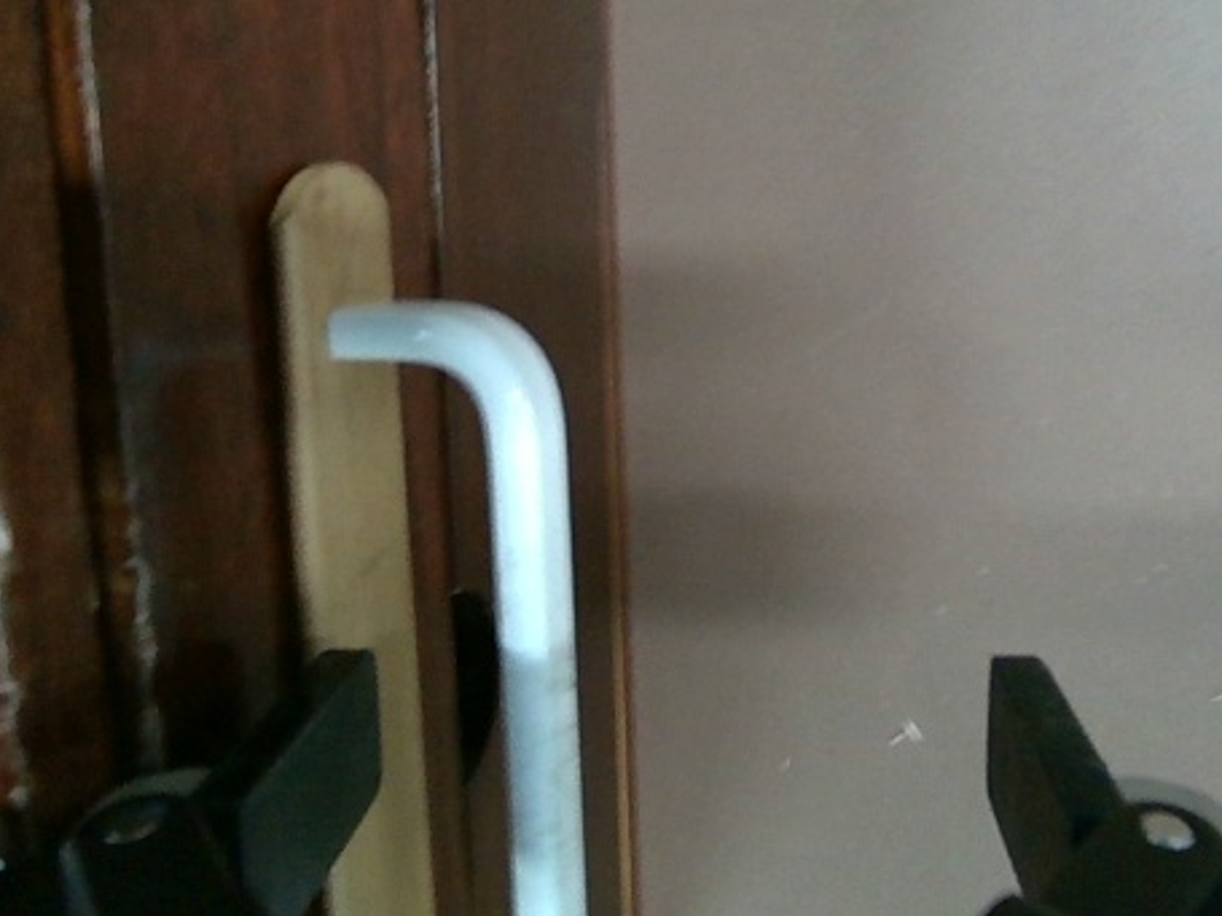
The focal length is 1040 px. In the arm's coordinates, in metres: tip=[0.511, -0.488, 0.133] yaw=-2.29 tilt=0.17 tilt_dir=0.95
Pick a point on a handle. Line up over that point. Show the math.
Handle: pixel (465, 342)
Where the gripper would land: (794, 477)
Error right in the image ≈ -0.024 m
Error up in the image ≈ 0.061 m
Image right, in the arm's axes = (cos(yaw), sin(yaw)) = (cos(-2.29), sin(-2.29)) = (-0.659, -0.752)
Image up, in the arm's axes = (-sin(yaw), cos(yaw)) = (0.752, -0.659)
Move = error right × image right + error up × image up = -0.024 × (-0.659, -0.752) + 0.061 × (0.752, -0.659) = (0.062, -0.022) m
Goal = tip + move = (0.511, -0.488) + (0.062, -0.022) = (0.573, -0.510) m
Distance to move = √(0.062² + (-0.022)²) = 0.066 m
Lined up to begin with (within 0.02 m)? 0.066 ≥ 0.02, so no
